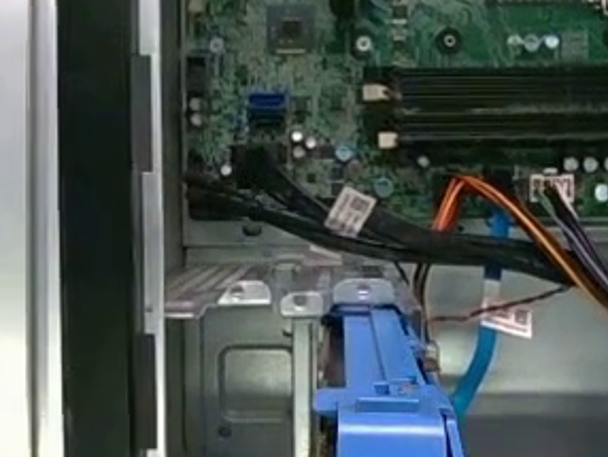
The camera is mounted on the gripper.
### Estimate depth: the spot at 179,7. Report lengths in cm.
37.8 centimetres

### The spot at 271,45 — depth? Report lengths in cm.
37.5 centimetres

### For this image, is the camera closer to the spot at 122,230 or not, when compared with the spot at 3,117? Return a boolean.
True

